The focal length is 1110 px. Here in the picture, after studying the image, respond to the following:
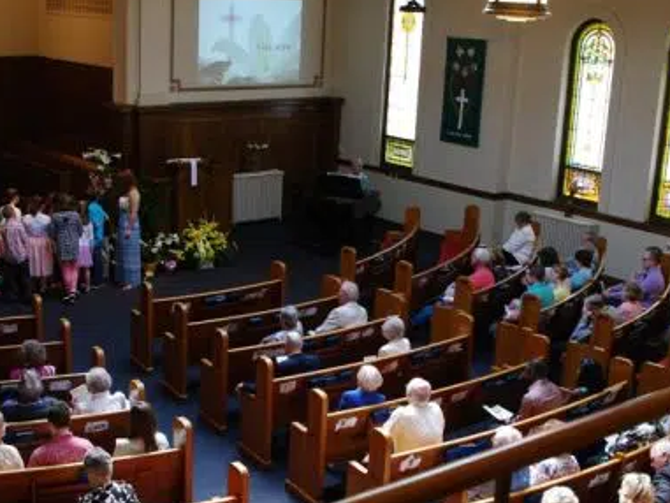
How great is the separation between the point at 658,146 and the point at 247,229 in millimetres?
5417

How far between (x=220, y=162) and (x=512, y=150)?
3.83 metres

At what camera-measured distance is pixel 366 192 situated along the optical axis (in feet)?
45.3

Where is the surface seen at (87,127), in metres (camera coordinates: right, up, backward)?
(-3.51, 1.76, -15.61)

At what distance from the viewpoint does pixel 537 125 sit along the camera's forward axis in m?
13.6

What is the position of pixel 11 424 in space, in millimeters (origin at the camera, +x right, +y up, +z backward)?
(-1861, -997, -6317)

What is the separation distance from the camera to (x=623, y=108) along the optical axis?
41.4 feet

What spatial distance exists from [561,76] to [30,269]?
6519mm

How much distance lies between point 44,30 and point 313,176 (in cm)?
465

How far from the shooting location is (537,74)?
44.2ft

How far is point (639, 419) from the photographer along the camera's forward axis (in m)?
2.01

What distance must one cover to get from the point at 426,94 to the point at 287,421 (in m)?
7.86

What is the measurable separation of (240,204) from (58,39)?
3.88m

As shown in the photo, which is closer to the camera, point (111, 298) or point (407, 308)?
point (407, 308)

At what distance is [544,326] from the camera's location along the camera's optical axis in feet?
32.0

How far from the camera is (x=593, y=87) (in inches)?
515

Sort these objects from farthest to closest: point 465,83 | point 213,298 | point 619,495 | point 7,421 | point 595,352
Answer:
point 465,83 > point 213,298 > point 595,352 > point 7,421 > point 619,495

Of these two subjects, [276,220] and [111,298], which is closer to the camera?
[111,298]

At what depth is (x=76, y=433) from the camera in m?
6.45

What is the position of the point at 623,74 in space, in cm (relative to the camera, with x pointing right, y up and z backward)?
(323, 198, -1257)

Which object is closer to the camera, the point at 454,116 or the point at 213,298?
the point at 213,298

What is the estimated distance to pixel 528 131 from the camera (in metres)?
13.7

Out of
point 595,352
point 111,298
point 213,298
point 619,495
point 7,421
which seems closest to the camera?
point 619,495
